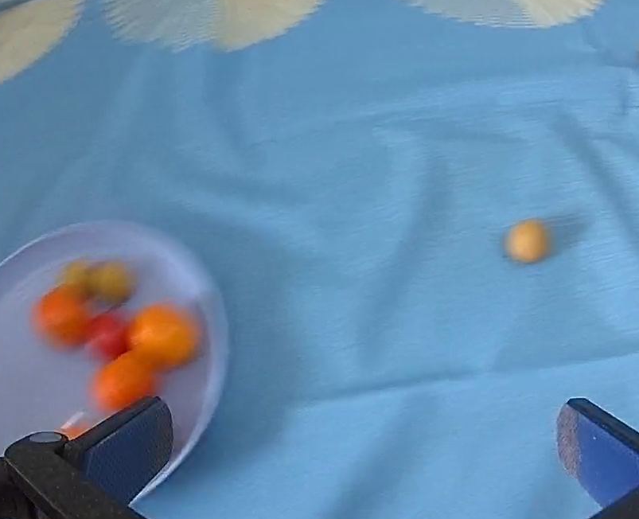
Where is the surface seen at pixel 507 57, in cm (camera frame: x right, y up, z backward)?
(16.1, 17.7, -47.7)

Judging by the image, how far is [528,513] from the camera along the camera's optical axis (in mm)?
284

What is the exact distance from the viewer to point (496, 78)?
463 millimetres

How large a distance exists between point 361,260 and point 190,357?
4.90 inches

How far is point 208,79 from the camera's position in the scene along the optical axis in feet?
1.576

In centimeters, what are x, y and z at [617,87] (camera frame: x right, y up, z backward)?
(25.5, 15.0, -45.0)

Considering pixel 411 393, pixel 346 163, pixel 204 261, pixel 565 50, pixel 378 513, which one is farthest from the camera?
pixel 565 50

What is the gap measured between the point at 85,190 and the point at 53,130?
0.090m

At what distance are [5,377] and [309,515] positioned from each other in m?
0.215

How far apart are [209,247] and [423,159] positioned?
165mm

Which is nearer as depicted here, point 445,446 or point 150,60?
point 445,446

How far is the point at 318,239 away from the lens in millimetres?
394

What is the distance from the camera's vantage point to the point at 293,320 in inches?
14.26

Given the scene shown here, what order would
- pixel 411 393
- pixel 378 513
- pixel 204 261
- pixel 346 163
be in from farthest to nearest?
pixel 346 163, pixel 204 261, pixel 411 393, pixel 378 513

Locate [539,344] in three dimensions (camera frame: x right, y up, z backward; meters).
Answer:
(0.132, -0.051, -0.338)

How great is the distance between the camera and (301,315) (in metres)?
0.364

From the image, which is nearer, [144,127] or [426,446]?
[426,446]

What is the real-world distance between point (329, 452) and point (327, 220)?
158 millimetres

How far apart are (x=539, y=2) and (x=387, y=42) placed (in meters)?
0.167

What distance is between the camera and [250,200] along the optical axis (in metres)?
0.417

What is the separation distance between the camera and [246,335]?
359mm

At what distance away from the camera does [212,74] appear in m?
0.485
